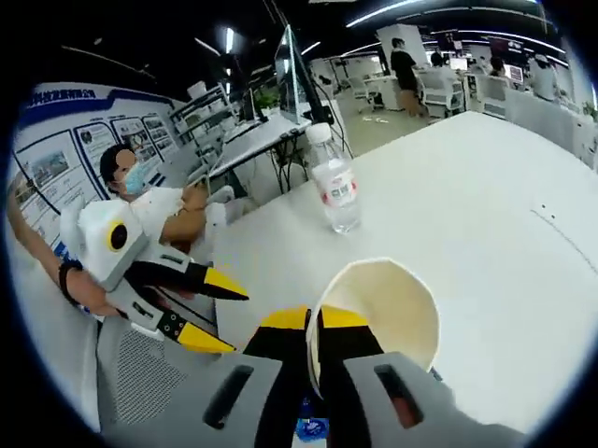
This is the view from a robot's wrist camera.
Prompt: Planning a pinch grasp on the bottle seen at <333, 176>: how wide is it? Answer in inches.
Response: About 2.0 inches

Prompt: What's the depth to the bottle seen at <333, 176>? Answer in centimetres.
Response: About 25.2 centimetres

